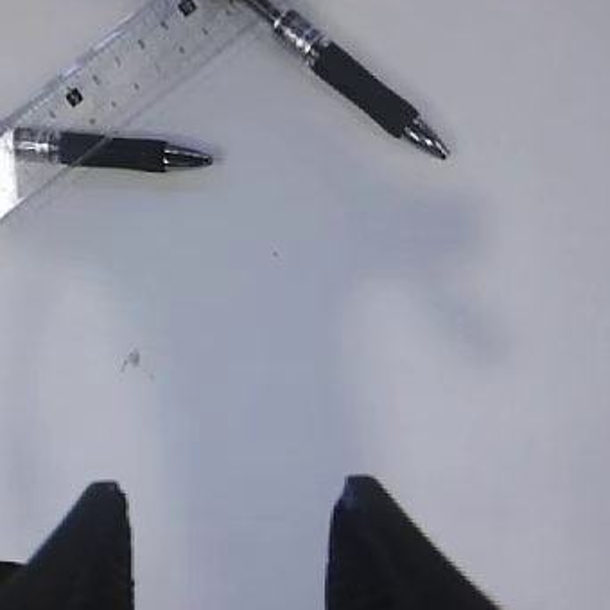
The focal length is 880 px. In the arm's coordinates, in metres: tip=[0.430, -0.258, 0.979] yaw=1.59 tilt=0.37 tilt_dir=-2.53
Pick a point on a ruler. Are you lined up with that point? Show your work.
Ruler: pixel (148, 60)
Spot straight below the gripper: (328, 330)
Offset right in the picture ≈ -0.062 m
Offset up in the picture ≈ 0.092 m
Picture right, in the arm's axes = (cos(yaw), sin(yaw)) = (cos(1.59), sin(1.59)) = (-0.019, 1.000)
Picture up, in the arm's axes = (-sin(yaw), cos(yaw)) = (-1.000, -0.019)
Move = offset right × picture right + offset up × picture up = -0.062 × (-0.019, 1.000) + 0.092 × (-1.000, -0.019) = (-0.091, -0.064) m
New position = tip + move = (0.430, -0.258) + (-0.091, -0.064) = (0.339, -0.322) m
Length of the move = √((-0.091)² + (-0.064)²) = 0.111 m
Lined up (within 0.02 m)? 0.111 ≥ 0.02, so no
